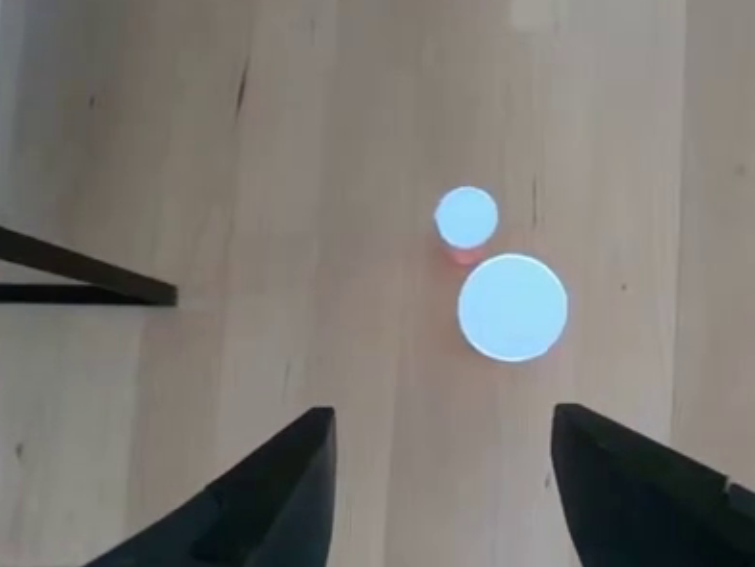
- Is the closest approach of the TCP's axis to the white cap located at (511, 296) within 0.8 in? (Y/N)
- N
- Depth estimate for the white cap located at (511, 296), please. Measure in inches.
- Around 10.4 in.
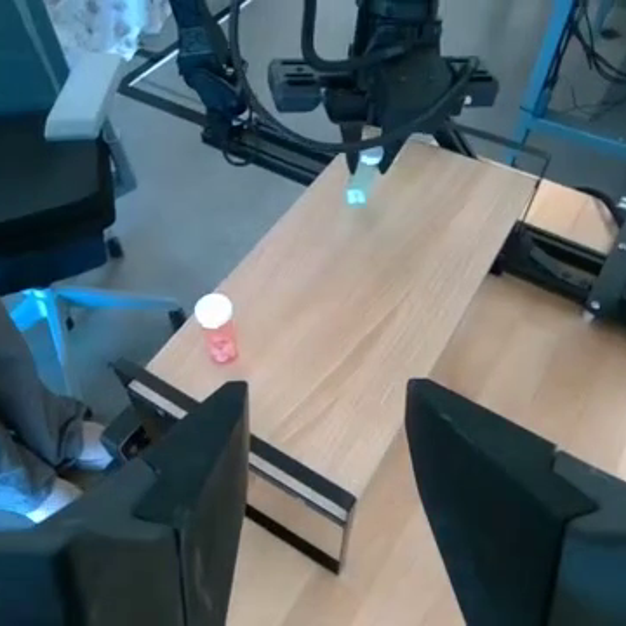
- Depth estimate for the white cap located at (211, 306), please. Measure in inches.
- Around 16.4 in.
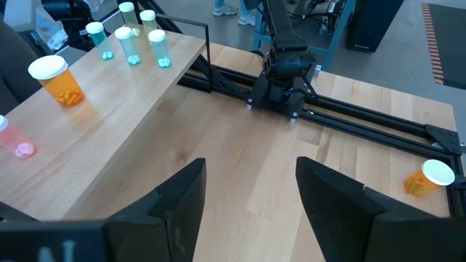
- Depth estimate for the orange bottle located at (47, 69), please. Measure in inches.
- Around 12.7 in.
